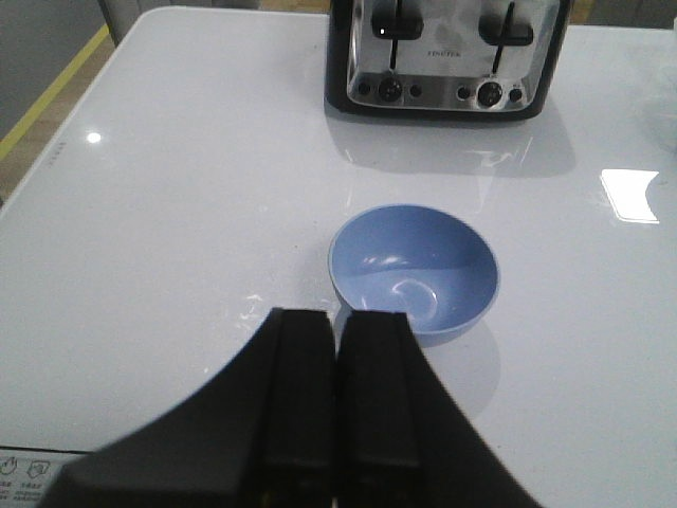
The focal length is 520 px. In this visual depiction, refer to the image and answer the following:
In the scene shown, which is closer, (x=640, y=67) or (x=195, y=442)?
(x=195, y=442)

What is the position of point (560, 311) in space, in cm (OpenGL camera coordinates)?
(18.8, -6.9, -44.4)

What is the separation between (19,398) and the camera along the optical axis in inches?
14.93

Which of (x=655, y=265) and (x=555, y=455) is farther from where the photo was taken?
(x=655, y=265)

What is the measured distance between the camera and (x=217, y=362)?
0.402m

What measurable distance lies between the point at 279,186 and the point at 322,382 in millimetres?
469

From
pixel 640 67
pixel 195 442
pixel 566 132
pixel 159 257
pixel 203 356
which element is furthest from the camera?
pixel 640 67

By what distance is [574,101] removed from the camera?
675 millimetres

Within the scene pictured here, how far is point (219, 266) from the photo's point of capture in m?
0.471

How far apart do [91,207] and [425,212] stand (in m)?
0.329

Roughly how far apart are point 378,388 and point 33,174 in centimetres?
58.0

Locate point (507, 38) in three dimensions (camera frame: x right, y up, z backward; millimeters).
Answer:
(176, 201, -547)

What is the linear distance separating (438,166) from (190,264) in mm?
286

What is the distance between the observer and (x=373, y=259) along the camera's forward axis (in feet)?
1.515

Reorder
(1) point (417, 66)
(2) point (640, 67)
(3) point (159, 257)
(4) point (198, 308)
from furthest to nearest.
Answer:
(2) point (640, 67), (1) point (417, 66), (3) point (159, 257), (4) point (198, 308)

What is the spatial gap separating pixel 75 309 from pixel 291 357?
0.401 meters

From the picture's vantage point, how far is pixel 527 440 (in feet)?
1.204

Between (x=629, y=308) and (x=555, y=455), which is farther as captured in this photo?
(x=629, y=308)

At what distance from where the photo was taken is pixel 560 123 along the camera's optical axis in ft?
2.099

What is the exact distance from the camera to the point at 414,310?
0.435 meters

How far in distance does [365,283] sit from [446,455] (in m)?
0.380

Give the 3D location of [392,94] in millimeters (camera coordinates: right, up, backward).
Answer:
(62, 157, -603)

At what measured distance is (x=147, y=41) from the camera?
763mm
